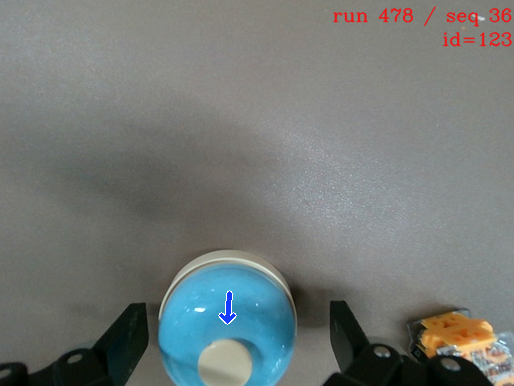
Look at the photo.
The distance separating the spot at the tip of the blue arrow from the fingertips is two inches.
